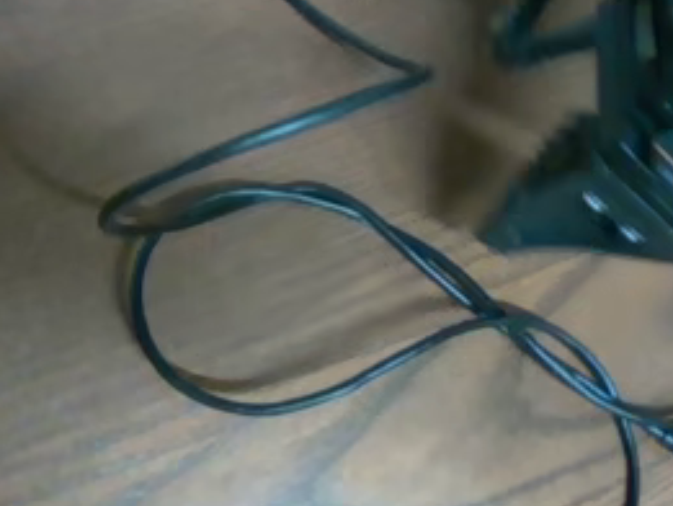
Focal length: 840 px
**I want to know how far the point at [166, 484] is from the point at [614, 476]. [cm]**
18.5

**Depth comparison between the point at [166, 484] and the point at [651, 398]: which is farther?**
point at [651, 398]

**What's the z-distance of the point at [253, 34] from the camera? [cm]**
36.5

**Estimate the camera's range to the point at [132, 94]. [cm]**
34.4

